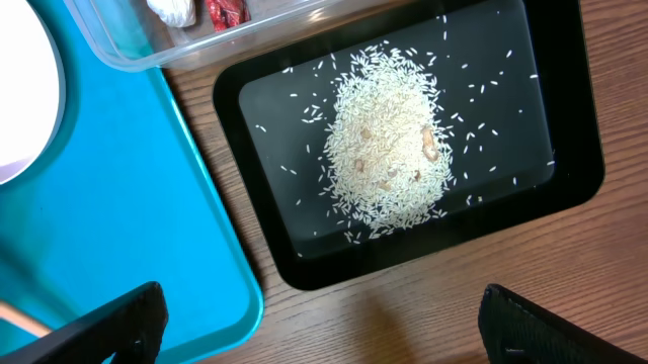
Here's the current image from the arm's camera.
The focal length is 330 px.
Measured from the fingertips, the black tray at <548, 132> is 287 millimeters away.
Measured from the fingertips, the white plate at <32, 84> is 308 millimeters away.
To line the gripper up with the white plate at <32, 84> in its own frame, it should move 234 millimeters left and 33 millimeters up.
